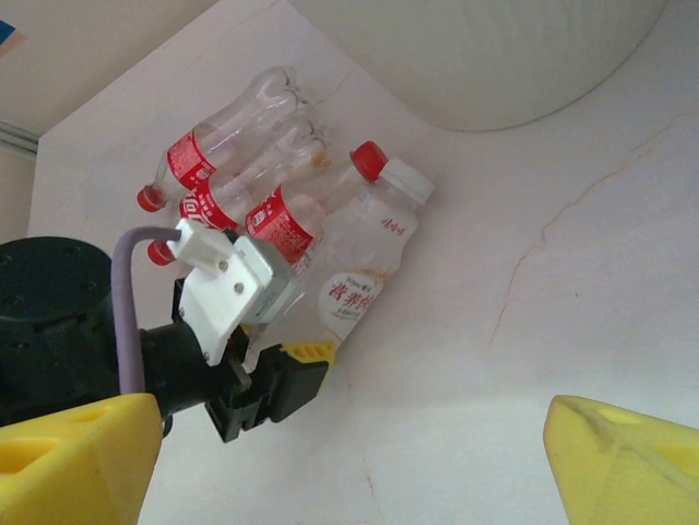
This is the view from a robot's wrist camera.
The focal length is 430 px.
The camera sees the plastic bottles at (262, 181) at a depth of 39.8 cm.
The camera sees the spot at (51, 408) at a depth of 20.7 cm.
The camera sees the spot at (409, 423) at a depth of 32.4 cm.
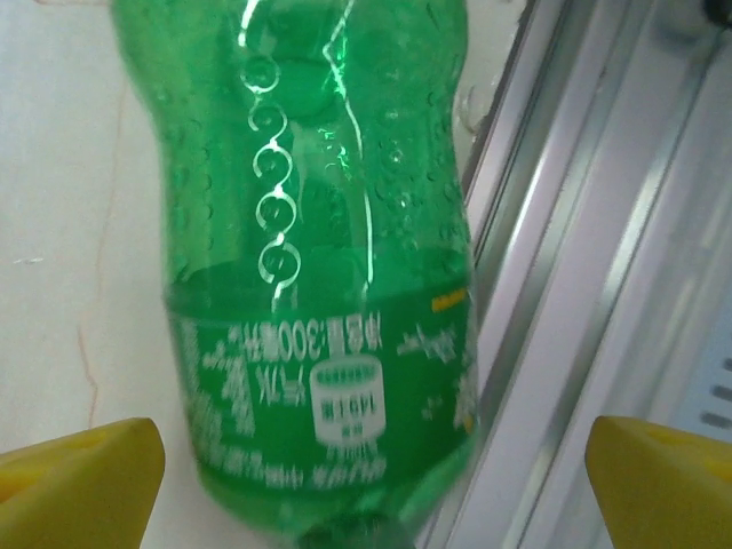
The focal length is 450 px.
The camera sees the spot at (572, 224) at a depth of 13.7 cm.
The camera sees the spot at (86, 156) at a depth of 10.6 cm.
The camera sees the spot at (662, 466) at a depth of 7.1 cm.
